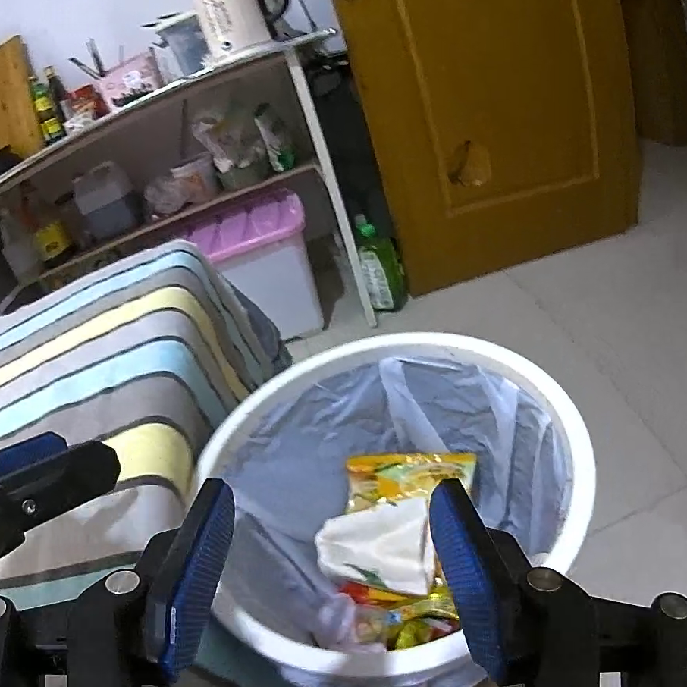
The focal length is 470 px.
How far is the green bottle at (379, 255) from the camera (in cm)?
122.8
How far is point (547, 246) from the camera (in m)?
1.208
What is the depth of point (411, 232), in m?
1.134
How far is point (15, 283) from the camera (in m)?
1.205
